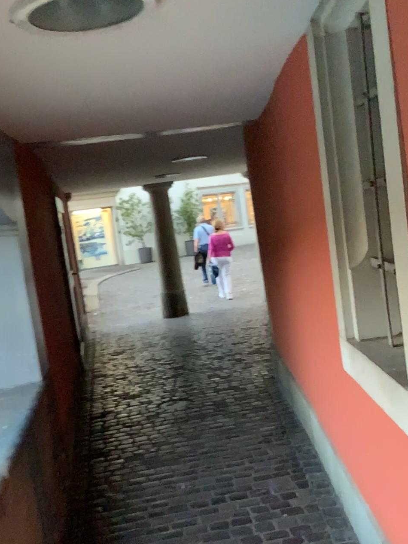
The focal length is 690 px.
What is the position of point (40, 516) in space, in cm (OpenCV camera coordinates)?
(-64, 96, 268)

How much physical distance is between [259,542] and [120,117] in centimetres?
216

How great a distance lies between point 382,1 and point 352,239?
107 cm

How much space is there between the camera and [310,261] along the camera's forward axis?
3143 mm

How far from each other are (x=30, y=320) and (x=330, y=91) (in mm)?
2047

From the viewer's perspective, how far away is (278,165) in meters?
4.10

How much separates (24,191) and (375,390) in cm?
237

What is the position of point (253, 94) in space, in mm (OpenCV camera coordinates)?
(246, -889, 3461)

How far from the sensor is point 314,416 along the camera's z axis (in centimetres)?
379

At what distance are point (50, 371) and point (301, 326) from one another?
1.36m

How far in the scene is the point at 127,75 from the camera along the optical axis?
2.59m

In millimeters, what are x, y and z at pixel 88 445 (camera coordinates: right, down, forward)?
(-741, 1117, 4408)

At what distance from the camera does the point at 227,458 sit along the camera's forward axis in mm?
3922

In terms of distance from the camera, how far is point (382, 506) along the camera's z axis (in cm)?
231

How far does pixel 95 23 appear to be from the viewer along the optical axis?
190cm

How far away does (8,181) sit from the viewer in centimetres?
331

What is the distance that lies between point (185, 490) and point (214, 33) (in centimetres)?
229

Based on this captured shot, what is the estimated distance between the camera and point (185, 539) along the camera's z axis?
2968 mm
